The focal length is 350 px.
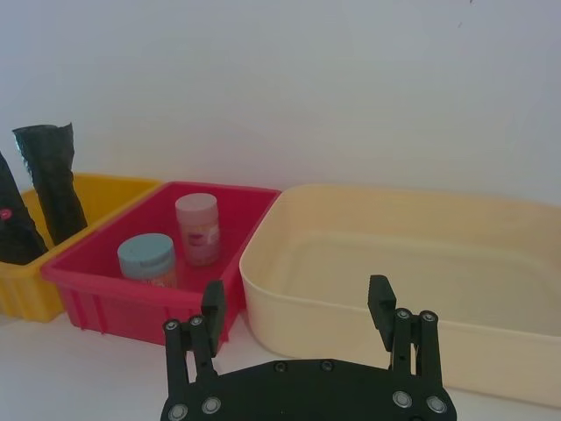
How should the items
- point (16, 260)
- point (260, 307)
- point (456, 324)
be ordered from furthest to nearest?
1. point (16, 260)
2. point (260, 307)
3. point (456, 324)

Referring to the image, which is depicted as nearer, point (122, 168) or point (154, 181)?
point (154, 181)

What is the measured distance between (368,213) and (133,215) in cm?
30.1

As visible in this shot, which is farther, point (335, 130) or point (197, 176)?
point (197, 176)

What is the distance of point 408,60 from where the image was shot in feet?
1.276

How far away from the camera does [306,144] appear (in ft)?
1.582

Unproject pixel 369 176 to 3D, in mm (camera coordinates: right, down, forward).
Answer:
(127, -47, 477)

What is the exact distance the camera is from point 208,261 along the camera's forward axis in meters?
0.428

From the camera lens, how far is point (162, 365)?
0.302 metres

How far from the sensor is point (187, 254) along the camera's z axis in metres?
0.427

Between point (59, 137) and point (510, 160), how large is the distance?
55.1cm

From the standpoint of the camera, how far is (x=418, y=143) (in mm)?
433

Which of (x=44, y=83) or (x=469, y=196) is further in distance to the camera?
(x=44, y=83)

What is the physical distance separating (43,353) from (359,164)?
1.356 ft

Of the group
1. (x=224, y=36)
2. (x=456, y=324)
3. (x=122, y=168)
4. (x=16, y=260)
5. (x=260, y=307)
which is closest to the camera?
(x=456, y=324)

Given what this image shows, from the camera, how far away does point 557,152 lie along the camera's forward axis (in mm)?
399

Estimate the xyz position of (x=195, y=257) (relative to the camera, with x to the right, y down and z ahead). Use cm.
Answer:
(-10.0, 5.7, 42.2)

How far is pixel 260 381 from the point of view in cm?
10.7

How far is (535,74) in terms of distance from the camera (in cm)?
36.3

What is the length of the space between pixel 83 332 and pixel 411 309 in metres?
0.331

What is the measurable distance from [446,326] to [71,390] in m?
0.301

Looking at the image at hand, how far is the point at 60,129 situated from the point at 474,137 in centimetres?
50.2

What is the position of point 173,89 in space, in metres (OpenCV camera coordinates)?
(-0.154, -0.177, 0.504)
